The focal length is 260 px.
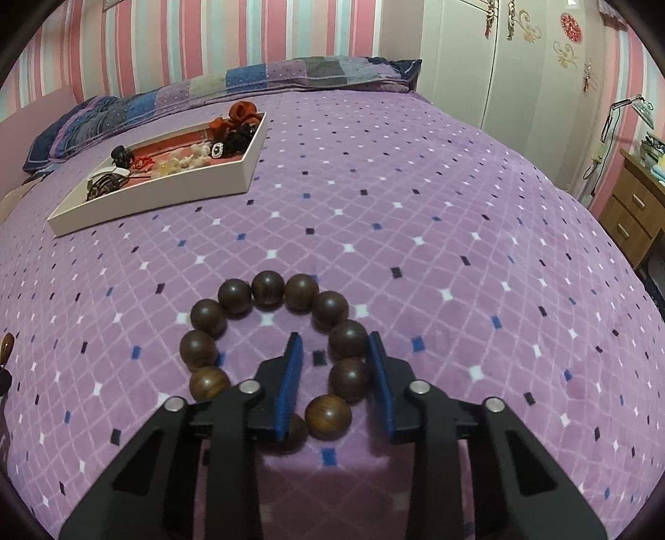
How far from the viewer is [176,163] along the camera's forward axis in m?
0.248

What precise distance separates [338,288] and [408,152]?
0.259 meters

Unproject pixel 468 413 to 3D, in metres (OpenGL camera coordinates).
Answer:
(0.043, -0.045, -0.065)

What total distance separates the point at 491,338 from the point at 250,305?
0.137m

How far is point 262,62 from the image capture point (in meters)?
1.125

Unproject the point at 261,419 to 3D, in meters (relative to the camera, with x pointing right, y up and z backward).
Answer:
(-0.021, -0.044, -0.065)

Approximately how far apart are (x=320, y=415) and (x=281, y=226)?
0.477 ft

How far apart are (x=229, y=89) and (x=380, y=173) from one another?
3.000ft

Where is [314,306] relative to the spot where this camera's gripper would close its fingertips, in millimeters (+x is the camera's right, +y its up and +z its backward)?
(-11, 19, 0)

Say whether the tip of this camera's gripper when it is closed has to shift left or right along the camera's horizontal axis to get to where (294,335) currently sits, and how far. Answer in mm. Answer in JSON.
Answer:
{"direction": "left", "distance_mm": 18}

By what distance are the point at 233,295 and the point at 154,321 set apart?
0.190 feet

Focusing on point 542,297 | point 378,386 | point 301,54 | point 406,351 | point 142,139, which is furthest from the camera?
point 301,54

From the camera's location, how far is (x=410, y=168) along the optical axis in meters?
0.273

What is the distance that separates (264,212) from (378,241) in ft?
0.328

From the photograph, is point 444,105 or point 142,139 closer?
point 142,139

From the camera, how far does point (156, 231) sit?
0.640ft

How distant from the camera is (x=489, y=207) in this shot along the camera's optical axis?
22.0 cm

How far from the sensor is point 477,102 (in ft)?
2.939

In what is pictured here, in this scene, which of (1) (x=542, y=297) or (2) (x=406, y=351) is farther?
(1) (x=542, y=297)

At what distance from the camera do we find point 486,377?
105 mm

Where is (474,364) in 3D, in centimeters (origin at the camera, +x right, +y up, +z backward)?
(7.2, -4.7, -11.1)

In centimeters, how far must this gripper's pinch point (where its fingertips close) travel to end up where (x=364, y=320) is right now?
1.9

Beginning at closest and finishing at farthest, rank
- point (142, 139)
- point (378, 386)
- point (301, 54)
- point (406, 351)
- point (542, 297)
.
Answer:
point (378, 386), point (406, 351), point (542, 297), point (142, 139), point (301, 54)

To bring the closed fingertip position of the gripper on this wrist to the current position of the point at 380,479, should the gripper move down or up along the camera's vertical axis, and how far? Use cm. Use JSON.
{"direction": "down", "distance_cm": 4.6}

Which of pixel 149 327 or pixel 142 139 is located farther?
pixel 142 139

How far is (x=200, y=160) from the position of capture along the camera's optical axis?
0.262 metres

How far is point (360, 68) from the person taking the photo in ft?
2.824
